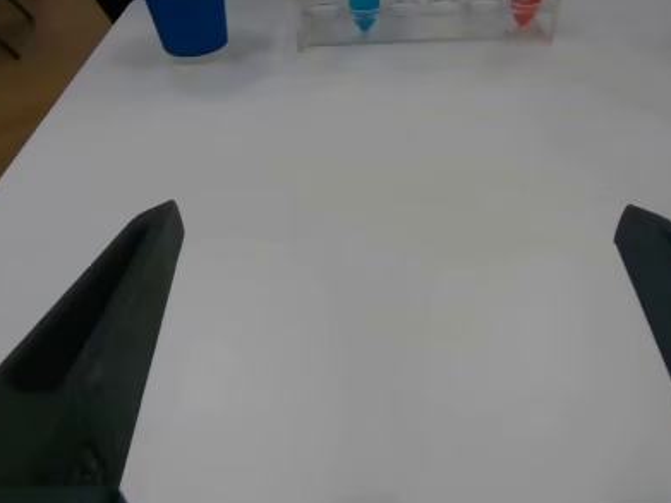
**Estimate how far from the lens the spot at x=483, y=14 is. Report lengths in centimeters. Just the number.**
49.8

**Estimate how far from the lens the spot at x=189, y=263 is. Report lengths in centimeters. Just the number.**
31.1

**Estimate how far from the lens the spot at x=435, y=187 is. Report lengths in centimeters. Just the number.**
35.1

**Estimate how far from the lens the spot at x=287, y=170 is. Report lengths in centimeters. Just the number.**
37.1

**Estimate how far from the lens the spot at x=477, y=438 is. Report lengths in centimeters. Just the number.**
22.9

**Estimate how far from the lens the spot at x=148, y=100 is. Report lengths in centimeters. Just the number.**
45.2

